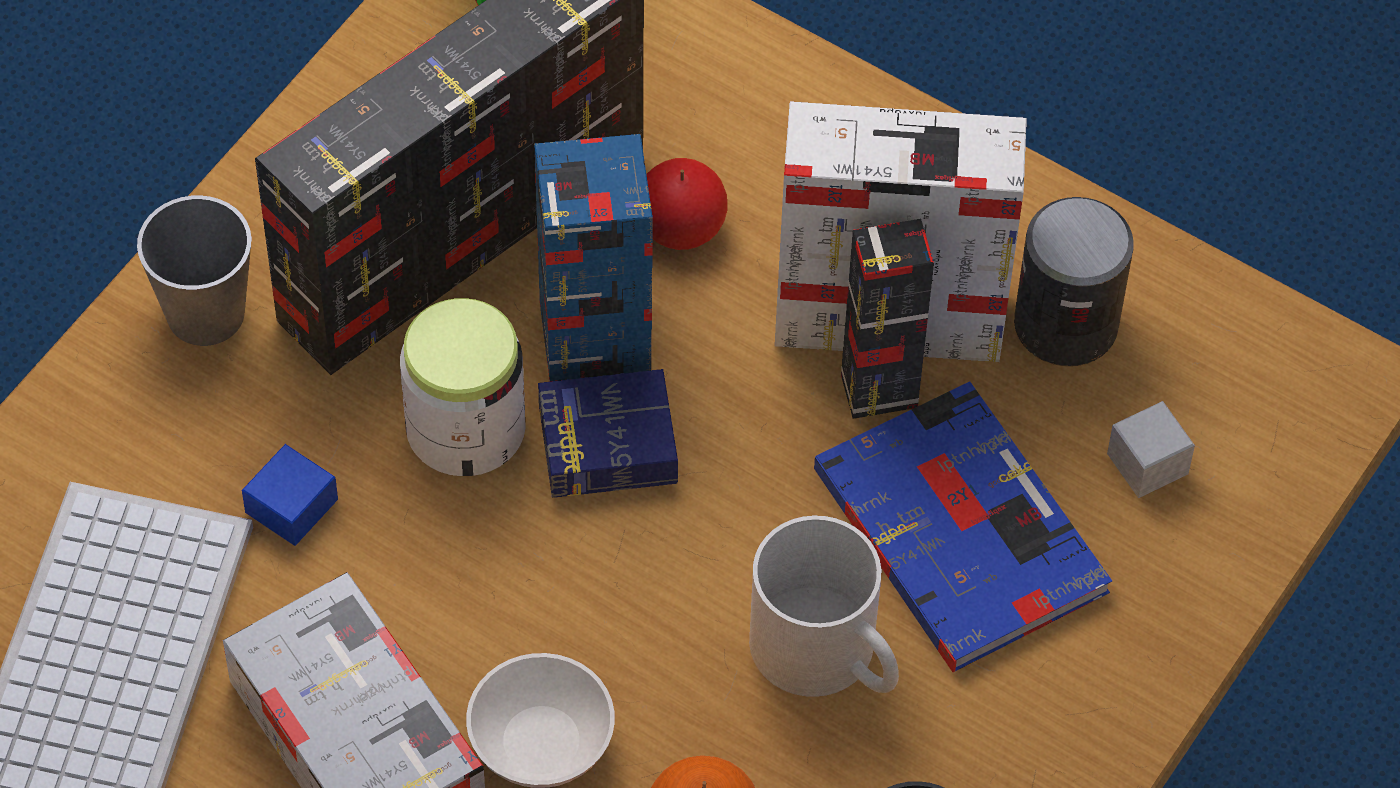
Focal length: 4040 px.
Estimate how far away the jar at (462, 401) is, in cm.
289.9
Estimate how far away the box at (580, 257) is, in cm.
271.7
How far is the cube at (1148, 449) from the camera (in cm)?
281.7
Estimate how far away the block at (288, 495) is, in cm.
276.2
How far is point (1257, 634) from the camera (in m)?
2.738
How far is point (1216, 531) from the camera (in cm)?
277.9
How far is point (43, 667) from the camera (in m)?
2.690
